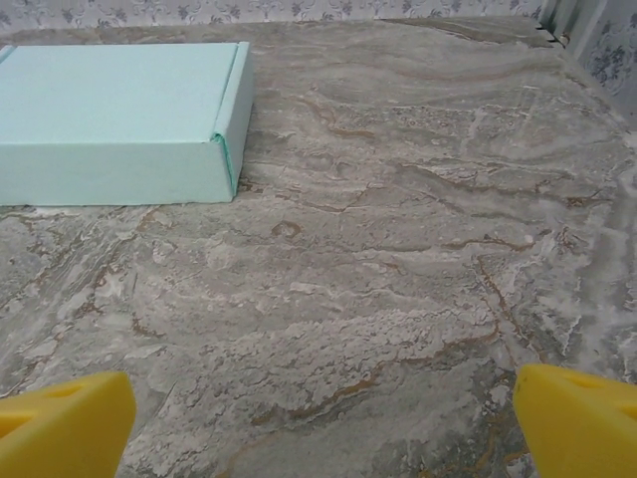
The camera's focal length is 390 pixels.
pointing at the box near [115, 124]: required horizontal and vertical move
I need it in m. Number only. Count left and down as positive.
0.10, -0.04
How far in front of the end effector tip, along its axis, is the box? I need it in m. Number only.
0.13
